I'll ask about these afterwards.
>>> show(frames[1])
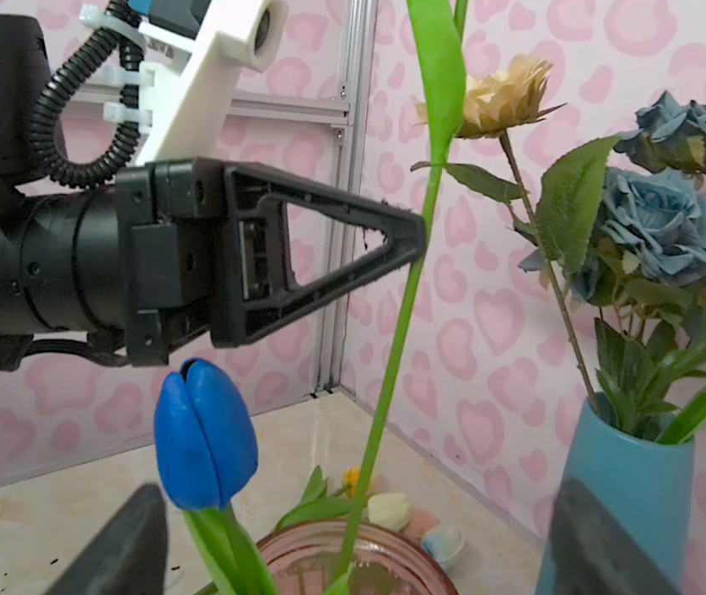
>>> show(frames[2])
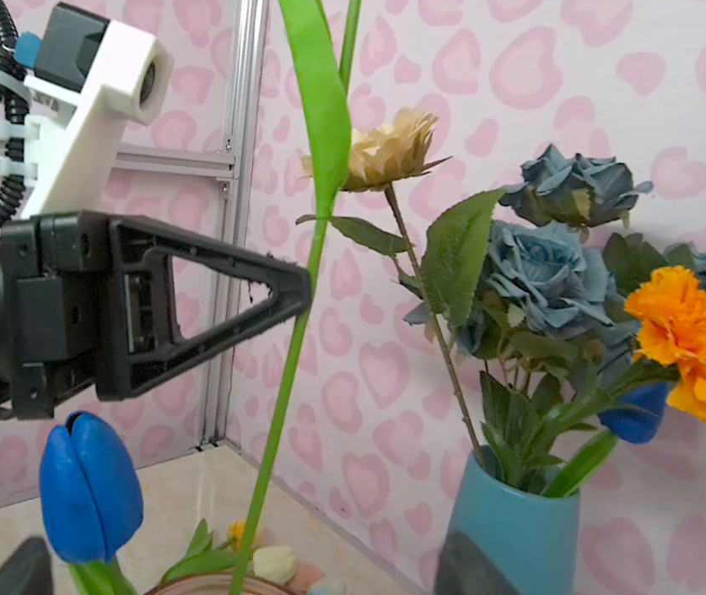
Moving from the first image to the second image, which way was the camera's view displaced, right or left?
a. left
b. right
b.
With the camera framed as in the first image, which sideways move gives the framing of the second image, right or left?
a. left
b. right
b.
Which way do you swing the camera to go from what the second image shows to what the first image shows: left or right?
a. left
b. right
a.
